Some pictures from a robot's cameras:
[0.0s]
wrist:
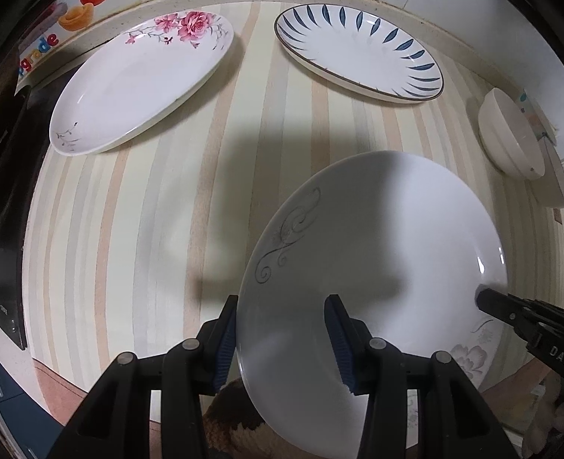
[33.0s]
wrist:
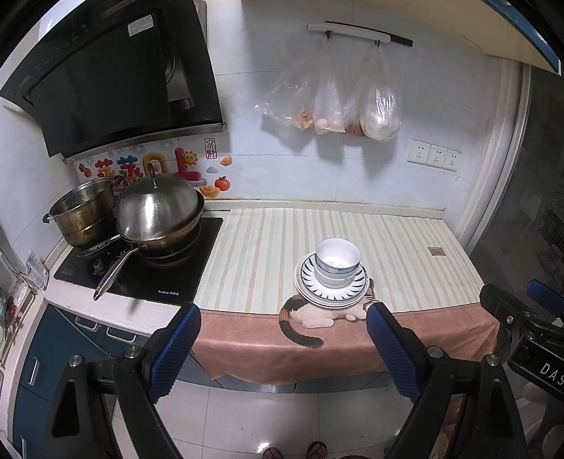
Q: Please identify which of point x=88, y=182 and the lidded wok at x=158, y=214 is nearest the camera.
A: the lidded wok at x=158, y=214
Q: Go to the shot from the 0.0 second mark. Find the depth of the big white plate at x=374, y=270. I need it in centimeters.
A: 16.2 centimeters
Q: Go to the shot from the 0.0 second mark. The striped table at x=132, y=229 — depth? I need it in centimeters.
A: 16.6 centimeters
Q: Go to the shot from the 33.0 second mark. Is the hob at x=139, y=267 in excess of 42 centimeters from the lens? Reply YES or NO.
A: YES
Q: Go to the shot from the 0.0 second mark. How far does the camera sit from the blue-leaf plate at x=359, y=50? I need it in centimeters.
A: 22.7 centimeters
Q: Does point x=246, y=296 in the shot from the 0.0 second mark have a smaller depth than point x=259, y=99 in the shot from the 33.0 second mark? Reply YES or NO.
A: YES
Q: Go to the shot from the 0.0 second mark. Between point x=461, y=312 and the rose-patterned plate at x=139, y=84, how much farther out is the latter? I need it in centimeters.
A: 3.1 centimeters
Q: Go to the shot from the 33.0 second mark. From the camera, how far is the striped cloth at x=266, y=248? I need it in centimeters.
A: 74.0 centimeters
